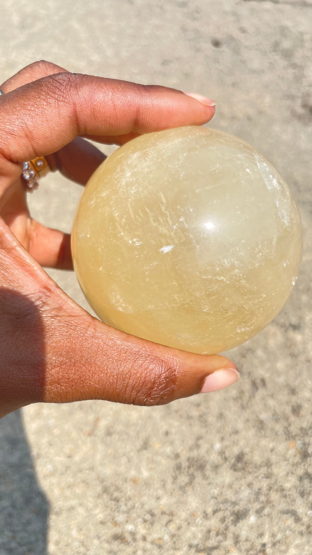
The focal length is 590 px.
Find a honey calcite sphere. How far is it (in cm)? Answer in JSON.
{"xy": [186, 240], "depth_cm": 18.9}
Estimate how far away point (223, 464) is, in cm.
27.4
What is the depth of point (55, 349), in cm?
19.8
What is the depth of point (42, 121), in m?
0.22
